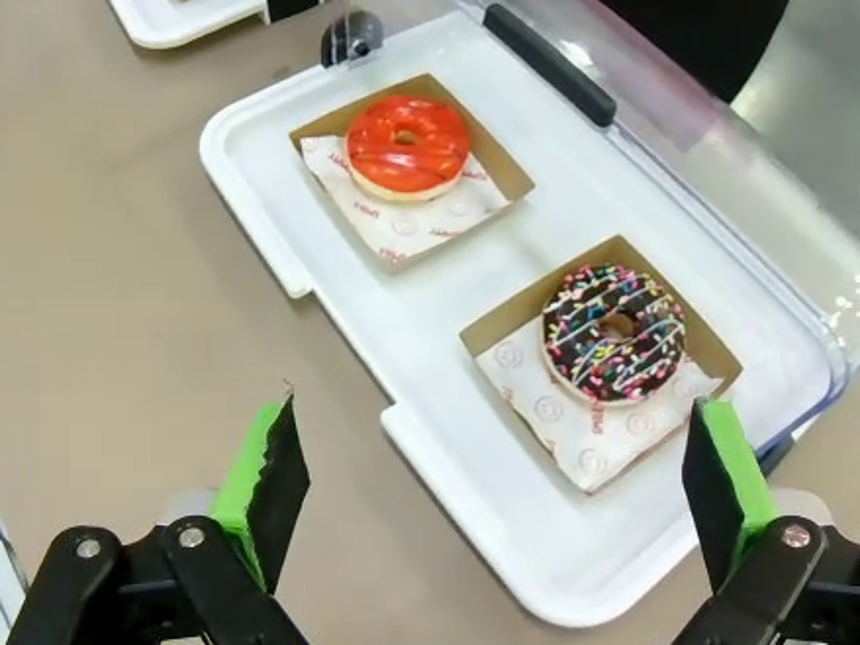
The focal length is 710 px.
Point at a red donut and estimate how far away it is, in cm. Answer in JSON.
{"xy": [406, 142], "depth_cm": 52.8}
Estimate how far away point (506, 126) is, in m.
0.586
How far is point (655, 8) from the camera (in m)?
0.850
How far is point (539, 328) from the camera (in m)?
0.462
